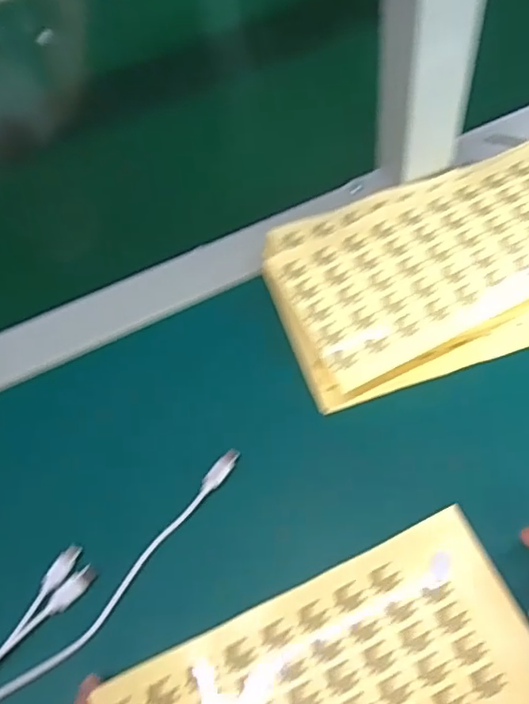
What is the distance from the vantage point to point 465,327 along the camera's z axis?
0.37 m

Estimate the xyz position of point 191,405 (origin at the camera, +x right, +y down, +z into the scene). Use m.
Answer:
(-0.048, 0.038, 0.410)

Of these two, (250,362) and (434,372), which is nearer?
(434,372)

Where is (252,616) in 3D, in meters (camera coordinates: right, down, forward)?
(-0.006, 0.145, 0.319)

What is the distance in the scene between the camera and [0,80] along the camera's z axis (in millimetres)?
1344

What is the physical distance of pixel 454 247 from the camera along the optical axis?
0.38 meters

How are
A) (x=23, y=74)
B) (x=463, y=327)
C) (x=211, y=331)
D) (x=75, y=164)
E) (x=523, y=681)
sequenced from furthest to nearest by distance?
(x=75, y=164) → (x=23, y=74) → (x=211, y=331) → (x=463, y=327) → (x=523, y=681)

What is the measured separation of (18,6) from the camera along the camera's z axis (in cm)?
125.6

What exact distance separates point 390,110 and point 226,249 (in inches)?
5.76

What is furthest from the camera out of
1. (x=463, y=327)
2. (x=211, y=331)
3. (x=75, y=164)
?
(x=75, y=164)

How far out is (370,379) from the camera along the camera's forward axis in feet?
1.19

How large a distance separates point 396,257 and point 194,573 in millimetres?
242

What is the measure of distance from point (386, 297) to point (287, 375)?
0.10 m

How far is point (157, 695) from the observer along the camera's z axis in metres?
0.30

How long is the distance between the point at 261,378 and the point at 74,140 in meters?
1.29

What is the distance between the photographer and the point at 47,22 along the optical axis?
4.261 feet

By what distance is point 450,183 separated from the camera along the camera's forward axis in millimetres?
419

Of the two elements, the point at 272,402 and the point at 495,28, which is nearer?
the point at 272,402

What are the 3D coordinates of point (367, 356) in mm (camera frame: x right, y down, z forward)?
(63, 4, 363)

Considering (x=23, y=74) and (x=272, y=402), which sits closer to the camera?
(x=272, y=402)

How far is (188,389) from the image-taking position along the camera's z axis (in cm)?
41.0

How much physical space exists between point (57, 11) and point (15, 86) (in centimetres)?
17.9
